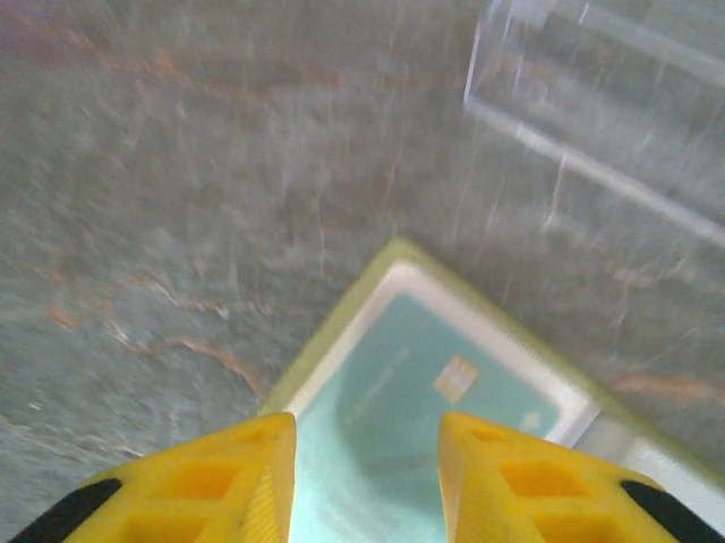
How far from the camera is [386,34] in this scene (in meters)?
0.15

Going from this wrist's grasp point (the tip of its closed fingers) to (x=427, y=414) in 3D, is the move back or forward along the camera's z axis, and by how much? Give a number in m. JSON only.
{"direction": "forward", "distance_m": 0.029}

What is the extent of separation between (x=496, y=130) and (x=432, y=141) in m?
0.02

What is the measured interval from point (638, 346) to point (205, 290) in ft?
0.45

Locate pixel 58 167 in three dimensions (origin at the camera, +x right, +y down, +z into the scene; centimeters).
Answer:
(-12.0, -3.9, 17.0)

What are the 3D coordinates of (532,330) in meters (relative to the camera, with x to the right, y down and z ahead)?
(0.049, 0.019, 0.129)

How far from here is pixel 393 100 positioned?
14.6 cm

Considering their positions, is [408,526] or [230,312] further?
[230,312]

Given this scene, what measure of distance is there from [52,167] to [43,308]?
55 millimetres

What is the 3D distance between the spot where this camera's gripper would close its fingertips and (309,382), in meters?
0.04

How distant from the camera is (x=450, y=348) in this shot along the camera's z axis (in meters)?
0.12

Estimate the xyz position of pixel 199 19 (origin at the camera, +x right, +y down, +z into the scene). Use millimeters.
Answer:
(-63, -94, 165)

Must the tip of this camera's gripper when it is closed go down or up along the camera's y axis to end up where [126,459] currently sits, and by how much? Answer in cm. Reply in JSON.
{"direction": "down", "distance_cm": 3.1}

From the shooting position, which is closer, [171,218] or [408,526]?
[408,526]

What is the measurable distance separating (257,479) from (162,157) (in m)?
0.13

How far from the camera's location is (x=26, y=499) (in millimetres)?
156

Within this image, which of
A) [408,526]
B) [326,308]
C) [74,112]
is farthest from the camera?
[74,112]

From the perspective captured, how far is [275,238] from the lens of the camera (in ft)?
0.49

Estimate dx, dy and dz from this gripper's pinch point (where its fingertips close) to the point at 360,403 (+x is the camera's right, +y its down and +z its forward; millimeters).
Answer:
(-2, 4, 34)

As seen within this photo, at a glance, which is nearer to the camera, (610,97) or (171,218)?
(610,97)

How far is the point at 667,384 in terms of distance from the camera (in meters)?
0.12

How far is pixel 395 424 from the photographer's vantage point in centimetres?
12.5

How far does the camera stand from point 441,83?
0.14 m

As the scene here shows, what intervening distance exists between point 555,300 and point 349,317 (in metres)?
0.06

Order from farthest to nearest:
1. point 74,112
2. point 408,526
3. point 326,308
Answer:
point 74,112 > point 326,308 > point 408,526

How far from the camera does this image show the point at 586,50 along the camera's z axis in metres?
0.14

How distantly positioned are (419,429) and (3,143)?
19.5 centimetres
